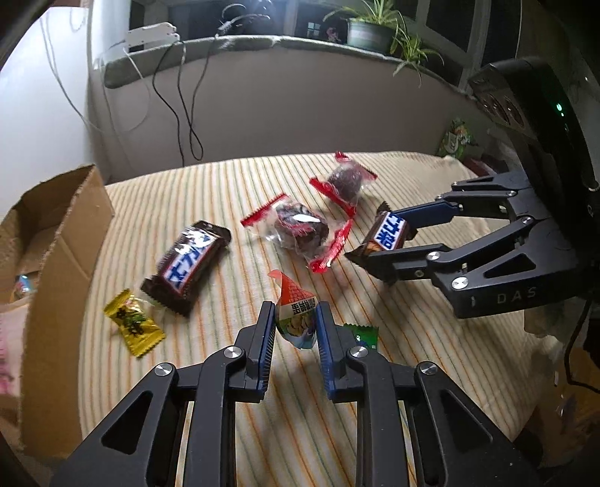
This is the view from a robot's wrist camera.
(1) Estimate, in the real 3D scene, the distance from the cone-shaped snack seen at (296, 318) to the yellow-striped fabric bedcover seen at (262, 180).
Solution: Roughly 0.191 m in a straight line.
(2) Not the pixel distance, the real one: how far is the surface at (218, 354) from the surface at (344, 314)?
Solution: The distance is about 0.102 m.
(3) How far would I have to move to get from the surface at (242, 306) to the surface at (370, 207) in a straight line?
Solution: I'd say 0.173 m.
